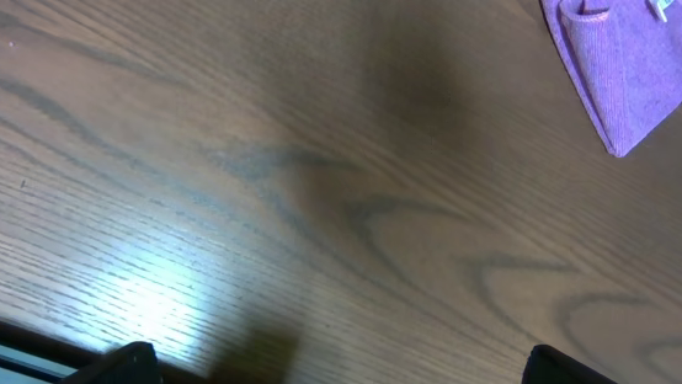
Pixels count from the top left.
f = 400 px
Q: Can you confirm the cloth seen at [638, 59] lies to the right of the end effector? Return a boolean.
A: true
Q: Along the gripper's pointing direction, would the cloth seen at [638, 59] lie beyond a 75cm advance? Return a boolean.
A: false
